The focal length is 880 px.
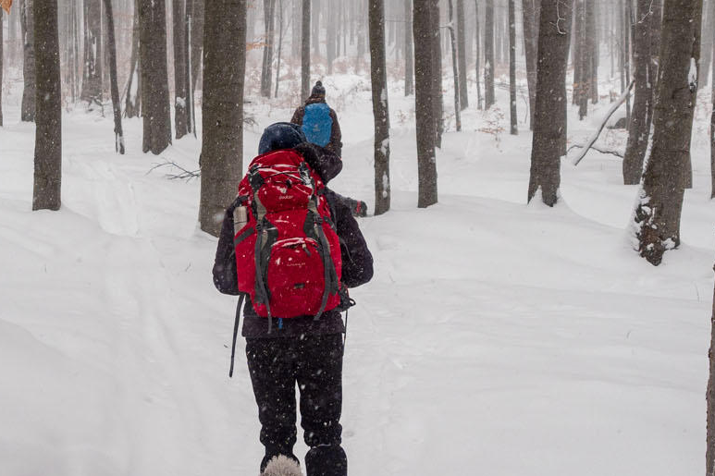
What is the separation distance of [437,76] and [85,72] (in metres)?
17.5

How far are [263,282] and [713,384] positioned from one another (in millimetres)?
1908

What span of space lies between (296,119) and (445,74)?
4161cm

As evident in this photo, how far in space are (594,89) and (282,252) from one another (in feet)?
89.7

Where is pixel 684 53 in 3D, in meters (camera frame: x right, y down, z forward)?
(3.44, -1.98, 9.38)

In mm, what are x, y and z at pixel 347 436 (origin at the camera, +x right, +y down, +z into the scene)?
(-71, 1215, 5548)

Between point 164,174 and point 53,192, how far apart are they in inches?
134

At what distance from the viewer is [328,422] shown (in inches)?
161

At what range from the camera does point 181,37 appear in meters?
18.9

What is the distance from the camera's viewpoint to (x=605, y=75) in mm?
44256

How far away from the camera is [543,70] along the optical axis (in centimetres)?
1204

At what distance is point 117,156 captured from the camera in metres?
16.1

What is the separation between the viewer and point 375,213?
11.8m

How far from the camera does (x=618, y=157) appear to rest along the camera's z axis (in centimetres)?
2060

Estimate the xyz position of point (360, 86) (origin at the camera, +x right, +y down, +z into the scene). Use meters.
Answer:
(0.07, -5.50, 31.52)

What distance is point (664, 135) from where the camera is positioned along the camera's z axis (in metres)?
9.42

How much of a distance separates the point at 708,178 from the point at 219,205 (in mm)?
12470

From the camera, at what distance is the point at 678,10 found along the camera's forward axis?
953 cm
